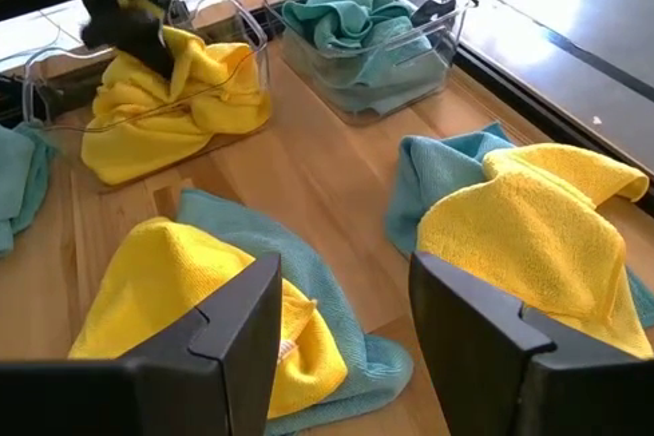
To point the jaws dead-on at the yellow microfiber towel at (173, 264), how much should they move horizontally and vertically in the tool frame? Move 11.7 centimetres left and 11.0 centimetres down.
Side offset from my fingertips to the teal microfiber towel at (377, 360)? 3.6 centimetres right, approximately.
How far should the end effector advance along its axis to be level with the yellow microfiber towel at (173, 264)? Around 19.6 centimetres to go.
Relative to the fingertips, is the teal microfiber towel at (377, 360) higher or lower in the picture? The teal microfiber towel at (377, 360) is lower in the picture.
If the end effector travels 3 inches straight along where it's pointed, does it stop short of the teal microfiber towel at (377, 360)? Yep.
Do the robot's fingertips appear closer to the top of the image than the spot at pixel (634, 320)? Yep.
